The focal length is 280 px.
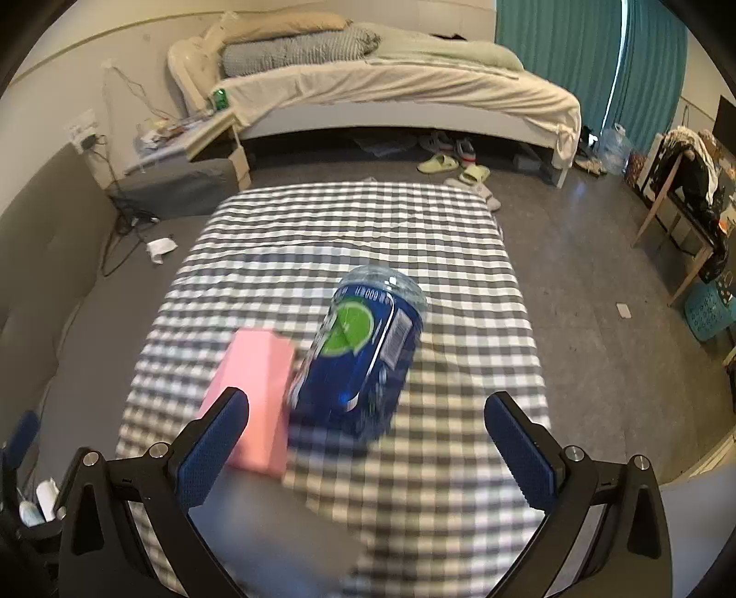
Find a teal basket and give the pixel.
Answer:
(709,313)

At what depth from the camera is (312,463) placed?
177 mm

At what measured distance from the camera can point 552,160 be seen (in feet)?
3.871

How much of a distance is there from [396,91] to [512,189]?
754 mm

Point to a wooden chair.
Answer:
[681,207]

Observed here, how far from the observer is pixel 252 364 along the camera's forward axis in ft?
0.552

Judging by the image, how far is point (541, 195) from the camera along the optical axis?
47.94 inches

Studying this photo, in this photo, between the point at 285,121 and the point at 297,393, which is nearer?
the point at 297,393

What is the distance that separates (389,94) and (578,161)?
1.582 metres

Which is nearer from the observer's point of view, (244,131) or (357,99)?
(357,99)

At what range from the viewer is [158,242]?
590 mm

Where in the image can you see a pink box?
(253, 395)

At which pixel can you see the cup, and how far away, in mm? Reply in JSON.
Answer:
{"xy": [363, 353], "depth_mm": 159}

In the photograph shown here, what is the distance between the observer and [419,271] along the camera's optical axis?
0.274 metres

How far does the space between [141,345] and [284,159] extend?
1.373 meters

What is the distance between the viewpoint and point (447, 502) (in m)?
0.156

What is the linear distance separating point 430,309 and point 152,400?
275 millimetres

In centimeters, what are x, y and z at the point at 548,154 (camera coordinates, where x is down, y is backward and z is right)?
(-91.6, -124.5, 108.2)

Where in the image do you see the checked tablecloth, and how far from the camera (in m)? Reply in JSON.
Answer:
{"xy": [368, 221], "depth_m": 0.322}

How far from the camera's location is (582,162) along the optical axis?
1.467 m

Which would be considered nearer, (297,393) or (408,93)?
(297,393)

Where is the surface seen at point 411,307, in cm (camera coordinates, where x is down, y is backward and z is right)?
(-0.1, -18.4, 2.9)
